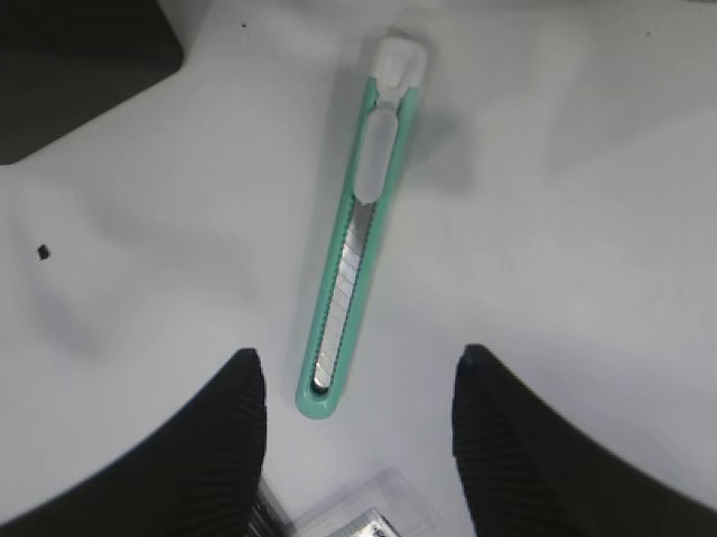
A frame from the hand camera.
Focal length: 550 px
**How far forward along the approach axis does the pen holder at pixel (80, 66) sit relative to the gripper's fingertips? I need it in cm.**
Still 3.9 centimetres.

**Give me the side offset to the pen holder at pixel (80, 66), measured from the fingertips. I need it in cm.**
Roughly 6.4 centimetres to the left.

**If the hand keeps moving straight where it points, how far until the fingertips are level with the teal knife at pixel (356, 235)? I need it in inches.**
2.5 inches forward.

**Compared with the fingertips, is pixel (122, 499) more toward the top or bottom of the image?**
Pixel (122, 499) is nearer the bottom of the image than the fingertips.

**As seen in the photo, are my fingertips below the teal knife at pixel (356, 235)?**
Yes.

